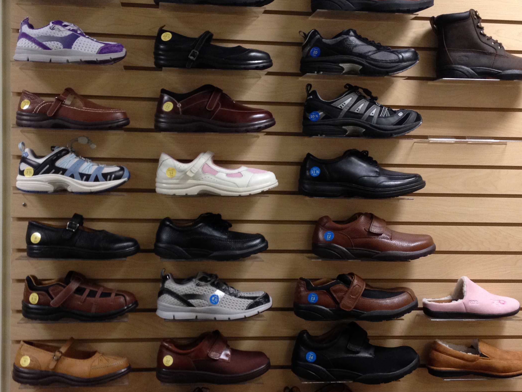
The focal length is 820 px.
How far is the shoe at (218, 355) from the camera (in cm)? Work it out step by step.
Opposite edges: (156, 357), (269, 360)
Real span parallel to the image plane ~ 28.2 cm
Apparent span = sqrt((269 - 156)**2 + (360 - 357)**2) = 113 px
Distance from the camera = focal length * real span / apparent span = 820 * 28.2 / 113 = 204.6 cm
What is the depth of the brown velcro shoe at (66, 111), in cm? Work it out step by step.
Opposite edges: (16, 113), (128, 117)
Real span parallel to the image plane ~ 27.4 cm
Apparent span = sqrt((128 - 16)**2 + (117 - 113)**2) = 112 px
Distance from the camera = focal length * real span / apparent span = 820 * 27.4 / 112 = 200.6 cm
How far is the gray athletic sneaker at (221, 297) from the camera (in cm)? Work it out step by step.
Opposite edges: (158, 294), (271, 300)
Real span parallel to the image plane ~ 28.5 cm
Apparent span = sqrt((271 - 158)**2 + (300 - 294)**2) = 113 px
Distance from the camera = focal length * real span / apparent span = 820 * 28.5 / 113 = 206.8 cm
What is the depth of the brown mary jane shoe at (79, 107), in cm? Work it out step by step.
Opposite edges: (16, 110), (127, 114)
Real span parallel to the image plane ~ 26.7 cm
Apparent span = sqrt((127 - 16)**2 + (114 - 110)**2) = 111 px
Distance from the camera = focal length * real span / apparent span = 820 * 26.7 / 111 = 197.2 cm
